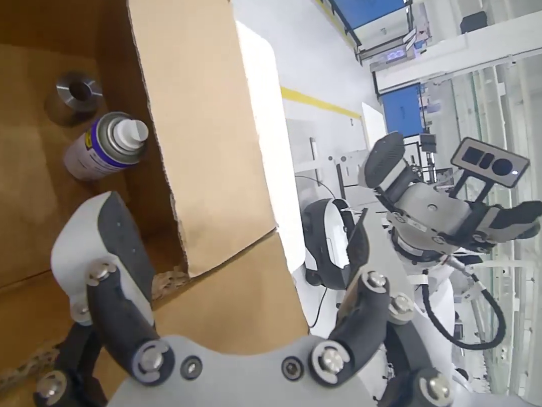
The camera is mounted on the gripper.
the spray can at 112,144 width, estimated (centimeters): 4
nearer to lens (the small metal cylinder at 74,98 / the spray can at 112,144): spray can
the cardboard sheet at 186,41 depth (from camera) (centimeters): 17
